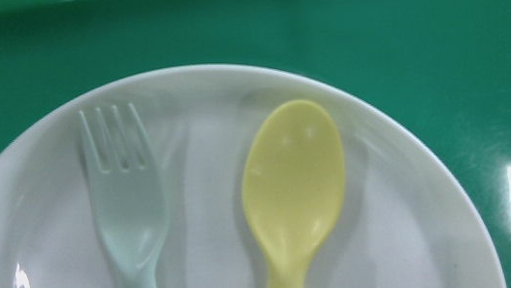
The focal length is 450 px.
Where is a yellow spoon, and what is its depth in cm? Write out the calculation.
Position in the image: (293, 175)
Endpoints: (243, 204), (341, 204)
Size in the image = 341 - 243 = 98 px
True size ≈ 3.3 cm
Depth = focal length · true size / size in the image = 450 · 3.3 / 98 = 15.2 cm
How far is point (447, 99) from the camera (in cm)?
15.9
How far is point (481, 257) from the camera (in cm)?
14.3
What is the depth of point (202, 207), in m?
0.155
